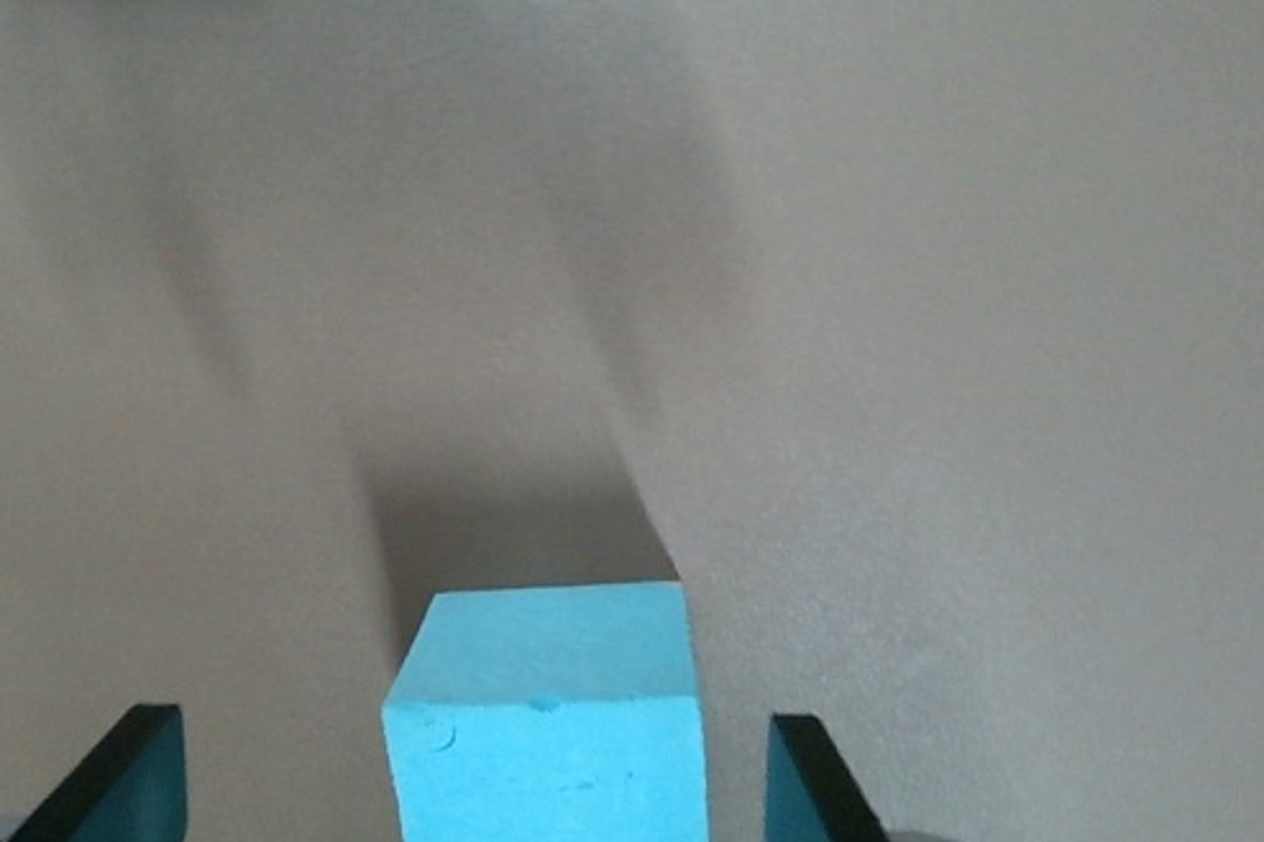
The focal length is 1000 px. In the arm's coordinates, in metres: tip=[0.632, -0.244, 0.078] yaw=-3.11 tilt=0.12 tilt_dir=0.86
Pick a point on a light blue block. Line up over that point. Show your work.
Light blue block: at (541, 710)
Going straight down, the gripper lands at: (503, 665)
Error right in the picture ≈ 0.009 m
Error up in the picture ≈ -0.003 m
Picture right, in the arm's axes = (cos(yaw), sin(yaw)) = (cos(-3.11), sin(-3.11)) = (-1.000, -0.032)
Picture up, in the arm's axes = (-sin(yaw), cos(yaw)) = (0.032, -1.000)
Move = error right · picture right + error up · picture up = 0.009 · (-1.000, -0.032) + (-0.003) · (0.032, -1.000) = (-0.009, 0.003) m
Goal = tip + move = (0.632, -0.244) + (-0.009, 0.003) = (0.623, -0.241) m
Length of the move = √((-0.009)² + 0.003²) = 0.009 m
Lined up already (within 0.02 m)? 0.009 < 0.02, so yes
